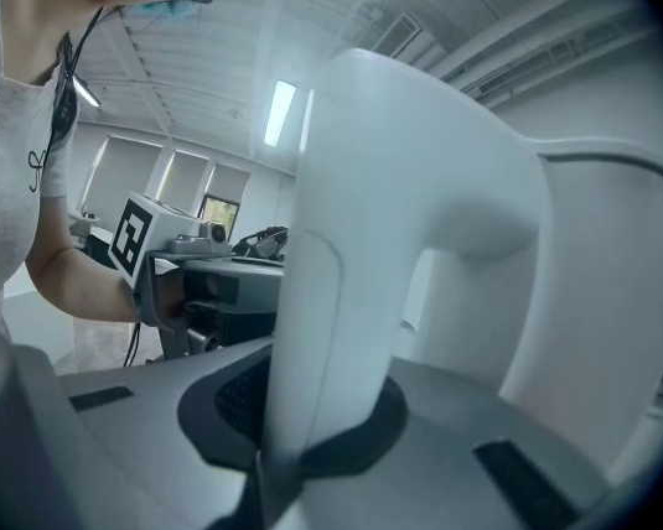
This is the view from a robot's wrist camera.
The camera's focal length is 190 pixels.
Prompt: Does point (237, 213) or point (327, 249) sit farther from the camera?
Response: point (237, 213)

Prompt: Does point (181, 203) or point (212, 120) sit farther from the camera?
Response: point (181, 203)

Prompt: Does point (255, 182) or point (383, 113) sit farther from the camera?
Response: point (255, 182)

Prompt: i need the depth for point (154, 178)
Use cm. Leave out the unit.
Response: 227

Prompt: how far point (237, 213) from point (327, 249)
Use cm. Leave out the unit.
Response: 347

